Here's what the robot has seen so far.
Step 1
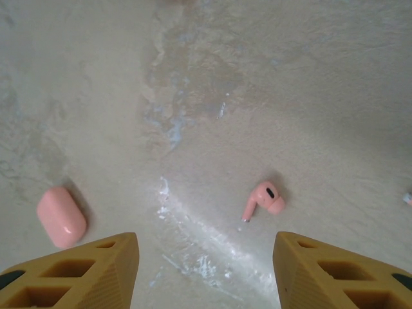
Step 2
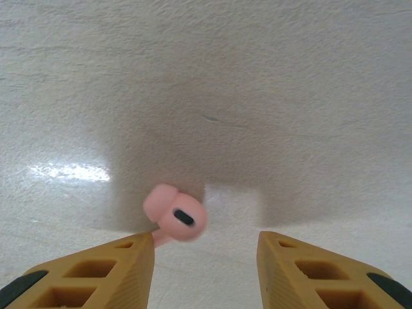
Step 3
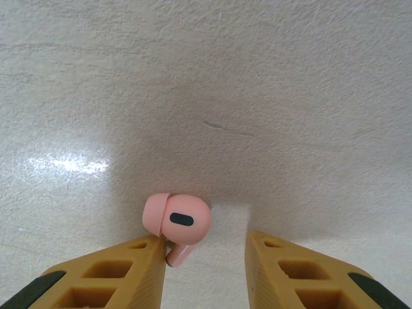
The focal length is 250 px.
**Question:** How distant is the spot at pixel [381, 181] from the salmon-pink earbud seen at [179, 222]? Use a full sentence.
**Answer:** The estimated distance from the spot at pixel [381, 181] to the salmon-pink earbud seen at [179, 222] is 0.069 m.

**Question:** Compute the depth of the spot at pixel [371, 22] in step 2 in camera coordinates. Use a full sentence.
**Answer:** Looking through the camera, the spot at pixel [371, 22] in step 2 is about 0.070 m away.

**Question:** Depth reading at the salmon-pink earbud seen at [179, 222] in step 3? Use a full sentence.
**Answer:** Relative to the camera, the salmon-pink earbud seen at [179, 222] in step 3 sits at a depth of 0.078 m.

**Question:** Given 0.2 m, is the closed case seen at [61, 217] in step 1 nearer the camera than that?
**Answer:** Nope

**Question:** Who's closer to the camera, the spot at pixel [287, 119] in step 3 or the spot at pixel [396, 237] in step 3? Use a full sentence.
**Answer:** When the spot at pixel [287, 119] in step 3 and the spot at pixel [396, 237] in step 3 are compared by distance to the camera, the closer is the spot at pixel [287, 119] in step 3.

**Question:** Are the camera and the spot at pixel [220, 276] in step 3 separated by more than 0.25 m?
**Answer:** Nope

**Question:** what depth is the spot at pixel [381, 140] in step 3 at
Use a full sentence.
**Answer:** The z-distance from the camera to the spot at pixel [381, 140] in step 3 is 0.078 m.

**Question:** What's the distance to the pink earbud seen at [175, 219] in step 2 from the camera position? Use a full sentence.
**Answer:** The depth of the pink earbud seen at [175, 219] in step 2 is 0.081 m.

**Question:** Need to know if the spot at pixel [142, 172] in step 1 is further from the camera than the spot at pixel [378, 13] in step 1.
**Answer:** Yep

